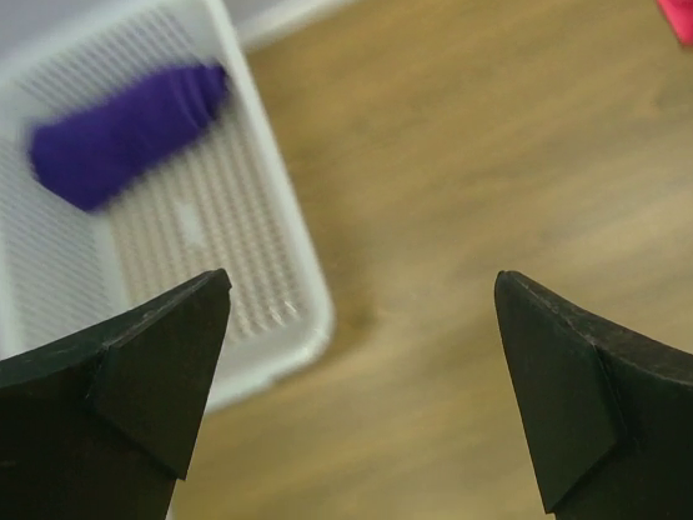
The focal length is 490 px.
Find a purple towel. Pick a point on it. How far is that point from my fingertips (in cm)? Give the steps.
Where the fingertips would meet: pixel (361, 280), depth ≈ 14.9 cm
Purple towel: pixel (86, 156), depth ≈ 46.2 cm
Ahead = object depth - fingertip depth = 46.2 - 14.9 = 31.3 cm
Right of the fingertips ≈ -27.4 cm
Down from the fingertips ≈ -8.3 cm
Total distance = sqrt(ahead^2 + right^2 + down^2) = sqrt(31.3^2 + (-27.4)^2 + (-8.3)^2) = 42.4 cm
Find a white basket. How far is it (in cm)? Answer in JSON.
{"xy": [61, 269], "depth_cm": 46.5}
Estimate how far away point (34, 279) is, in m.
0.435
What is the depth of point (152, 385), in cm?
10.2
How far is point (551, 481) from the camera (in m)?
0.106
